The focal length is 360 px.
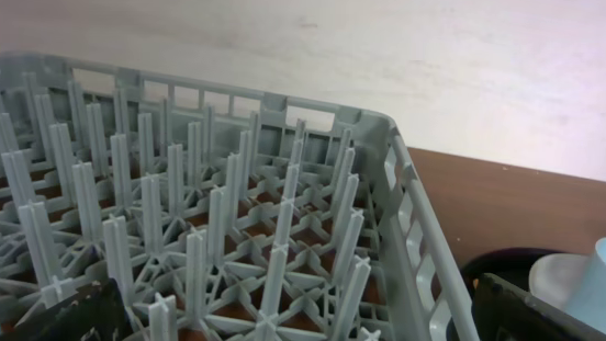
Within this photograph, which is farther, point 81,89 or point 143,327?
point 81,89

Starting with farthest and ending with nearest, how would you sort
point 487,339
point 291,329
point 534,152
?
point 534,152 > point 291,329 > point 487,339

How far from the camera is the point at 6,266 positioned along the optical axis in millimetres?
268

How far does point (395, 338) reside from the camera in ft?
0.876

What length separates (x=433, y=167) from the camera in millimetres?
576

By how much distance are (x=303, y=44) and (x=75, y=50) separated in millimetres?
382

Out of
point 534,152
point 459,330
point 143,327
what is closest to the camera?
point 459,330

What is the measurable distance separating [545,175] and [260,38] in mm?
538

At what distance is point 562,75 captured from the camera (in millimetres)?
559

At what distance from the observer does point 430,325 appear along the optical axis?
0.223 meters

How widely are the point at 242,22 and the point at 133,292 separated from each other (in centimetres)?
43.4

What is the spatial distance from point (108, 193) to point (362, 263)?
285 millimetres

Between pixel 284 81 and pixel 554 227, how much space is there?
44.6cm

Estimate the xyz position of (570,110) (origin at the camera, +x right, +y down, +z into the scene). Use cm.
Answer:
(44.1, -10.0, 58.5)

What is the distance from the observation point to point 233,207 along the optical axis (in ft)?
1.151

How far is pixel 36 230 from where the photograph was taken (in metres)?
0.233

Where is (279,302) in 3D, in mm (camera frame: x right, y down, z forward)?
(-19, 106, 286)

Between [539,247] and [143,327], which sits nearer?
[143,327]

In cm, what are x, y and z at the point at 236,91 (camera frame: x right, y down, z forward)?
(-8.5, -10.1, 45.5)

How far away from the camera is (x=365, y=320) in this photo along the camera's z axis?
0.277 m

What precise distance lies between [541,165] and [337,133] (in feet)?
1.386

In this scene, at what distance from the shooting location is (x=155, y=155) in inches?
17.29

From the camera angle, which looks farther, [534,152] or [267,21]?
[534,152]
